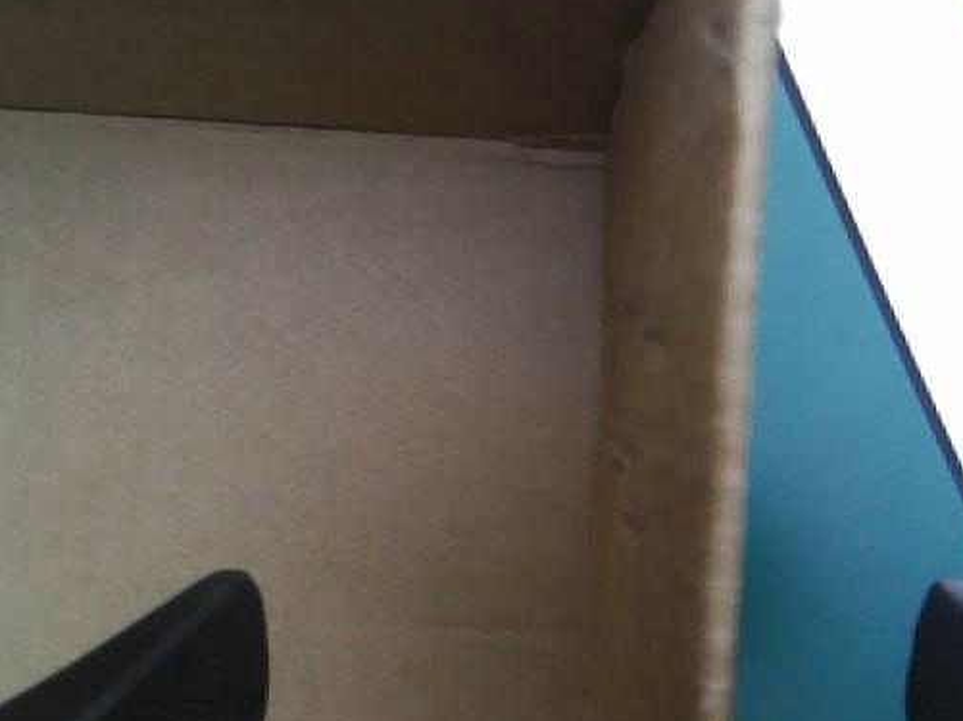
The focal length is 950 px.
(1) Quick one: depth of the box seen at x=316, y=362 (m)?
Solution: 0.190
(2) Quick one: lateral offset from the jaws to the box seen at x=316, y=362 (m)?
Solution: left by 0.054
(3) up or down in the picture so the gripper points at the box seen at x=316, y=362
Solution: up
